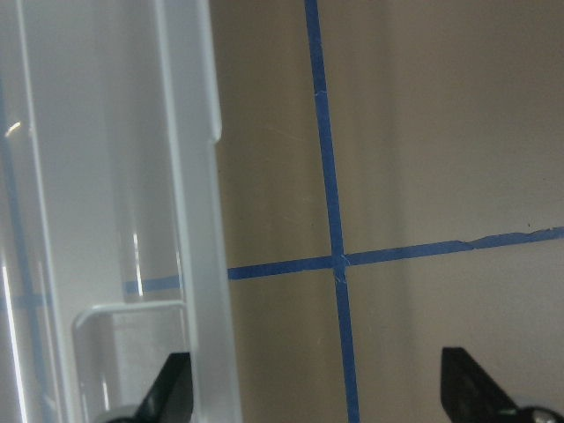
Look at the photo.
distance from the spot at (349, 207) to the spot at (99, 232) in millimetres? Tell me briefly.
193 millimetres
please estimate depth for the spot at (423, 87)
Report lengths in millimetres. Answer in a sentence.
It's 322 millimetres away.
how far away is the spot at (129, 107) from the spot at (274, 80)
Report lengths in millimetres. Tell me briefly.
Roughly 110 millimetres in a straight line.
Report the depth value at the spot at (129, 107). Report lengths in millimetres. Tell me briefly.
Estimated at 305 millimetres.
